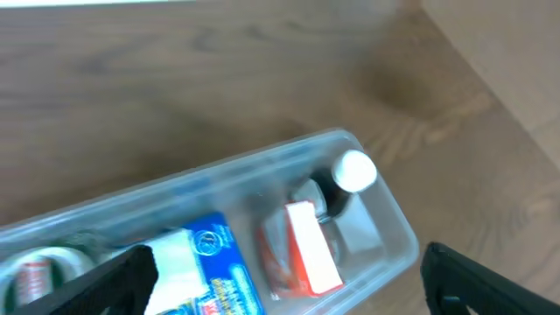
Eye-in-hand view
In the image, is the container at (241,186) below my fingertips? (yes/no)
No.
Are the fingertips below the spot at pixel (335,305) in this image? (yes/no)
No.
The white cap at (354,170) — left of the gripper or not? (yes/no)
no
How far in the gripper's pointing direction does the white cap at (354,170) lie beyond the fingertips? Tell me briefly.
5.3 inches from the fingertips.
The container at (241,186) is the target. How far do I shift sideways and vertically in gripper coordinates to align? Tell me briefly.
The gripper should go 1.6 inches left and 3.1 inches down.
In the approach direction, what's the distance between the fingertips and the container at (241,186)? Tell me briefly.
Around 6.8 inches to go.
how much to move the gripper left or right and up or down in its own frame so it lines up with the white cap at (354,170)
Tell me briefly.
Shift 2.4 inches right and 1.6 inches down.
